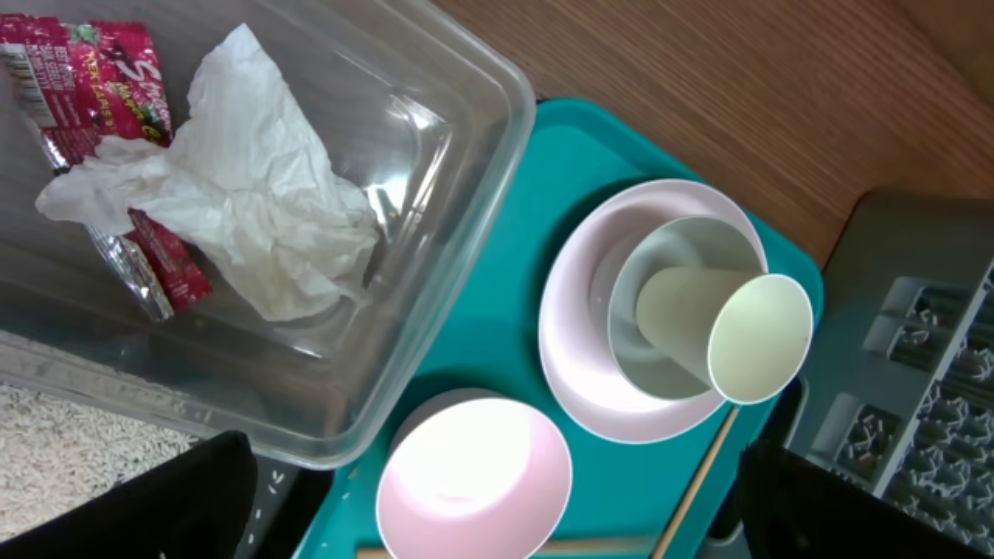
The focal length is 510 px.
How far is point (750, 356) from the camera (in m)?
0.29
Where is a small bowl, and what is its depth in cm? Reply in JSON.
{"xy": [477, 472], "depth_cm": 33.6}
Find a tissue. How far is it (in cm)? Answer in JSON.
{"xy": [243, 188], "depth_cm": 24.0}
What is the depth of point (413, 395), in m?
0.32
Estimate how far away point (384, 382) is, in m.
0.22
